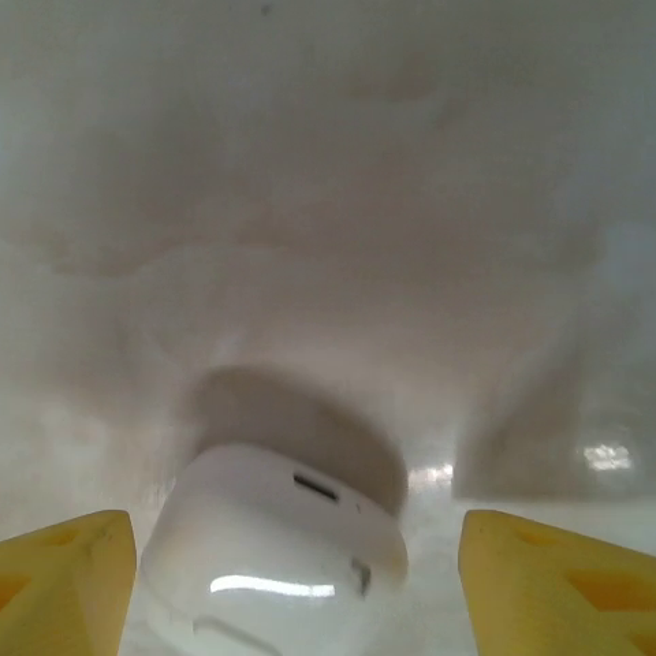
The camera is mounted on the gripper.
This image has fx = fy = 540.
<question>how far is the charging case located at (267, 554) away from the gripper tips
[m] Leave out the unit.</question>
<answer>0.007</answer>
